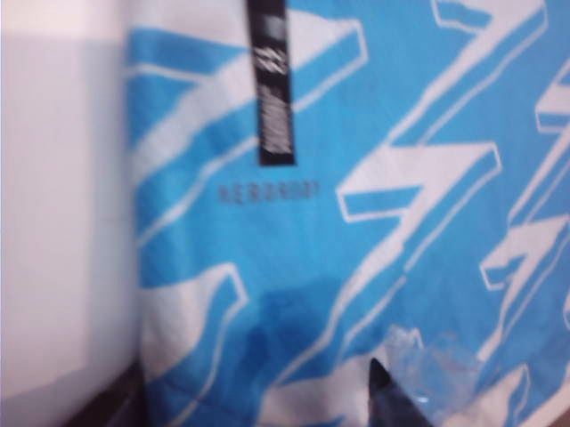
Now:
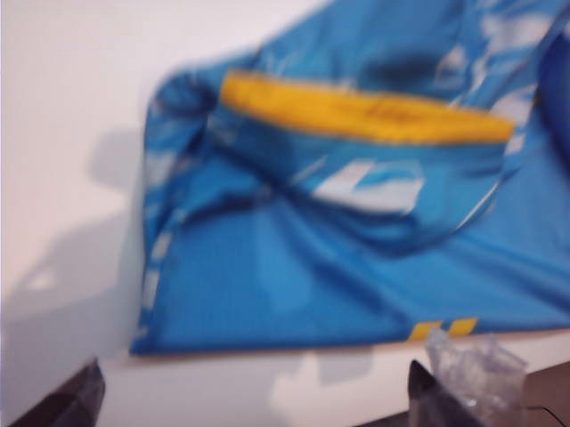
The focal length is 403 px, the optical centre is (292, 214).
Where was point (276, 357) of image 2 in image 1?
out of view
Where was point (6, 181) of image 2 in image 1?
out of view
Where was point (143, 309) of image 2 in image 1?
out of view
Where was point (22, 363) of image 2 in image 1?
out of view
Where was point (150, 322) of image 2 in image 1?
out of view
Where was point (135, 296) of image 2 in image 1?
out of view
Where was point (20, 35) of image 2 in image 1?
out of view
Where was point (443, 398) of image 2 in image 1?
on the gripper
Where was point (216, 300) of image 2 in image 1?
out of view
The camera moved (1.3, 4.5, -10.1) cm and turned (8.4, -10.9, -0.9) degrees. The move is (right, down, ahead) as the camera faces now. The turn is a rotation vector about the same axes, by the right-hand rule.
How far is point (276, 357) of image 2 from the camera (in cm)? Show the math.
In image 1: out of view, so can't triangulate
Depth ≈ 20.4 cm
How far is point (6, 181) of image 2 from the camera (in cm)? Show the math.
In image 1: out of view, so can't triangulate
Depth ≈ 16.5 cm
